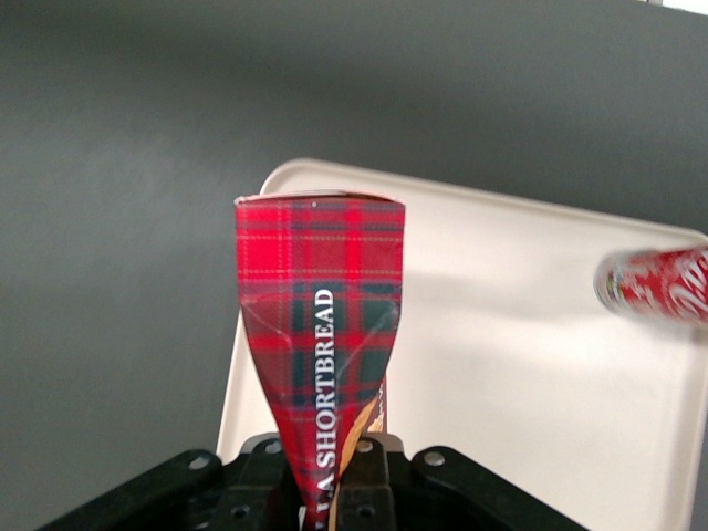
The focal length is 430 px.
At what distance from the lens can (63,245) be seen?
33.0 centimetres

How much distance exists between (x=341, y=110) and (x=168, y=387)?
10.14 inches

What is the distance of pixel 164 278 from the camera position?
13.16 inches

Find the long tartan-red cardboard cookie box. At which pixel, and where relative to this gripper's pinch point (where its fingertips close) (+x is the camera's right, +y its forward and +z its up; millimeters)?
(322,333), offset (4, -63, 38)

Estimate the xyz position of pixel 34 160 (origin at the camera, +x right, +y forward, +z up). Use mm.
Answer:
(-248, 329, 85)

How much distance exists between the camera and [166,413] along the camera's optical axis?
335 mm

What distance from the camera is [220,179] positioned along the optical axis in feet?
1.103

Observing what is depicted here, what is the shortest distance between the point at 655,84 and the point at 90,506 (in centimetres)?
44.8

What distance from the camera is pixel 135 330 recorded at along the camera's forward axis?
0.333 m

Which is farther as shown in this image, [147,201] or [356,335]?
[147,201]

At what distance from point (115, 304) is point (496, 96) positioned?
1.129 ft

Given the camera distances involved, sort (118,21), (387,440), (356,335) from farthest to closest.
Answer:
(118,21) > (387,440) > (356,335)

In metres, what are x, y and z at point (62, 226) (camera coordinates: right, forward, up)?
(-0.228, 0.330, 0.035)

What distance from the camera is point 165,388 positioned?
1.098ft

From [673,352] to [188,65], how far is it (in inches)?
17.94

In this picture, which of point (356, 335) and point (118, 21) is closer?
point (356, 335)

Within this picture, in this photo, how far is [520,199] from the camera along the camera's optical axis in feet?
1.133

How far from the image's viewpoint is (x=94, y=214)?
1.087 ft
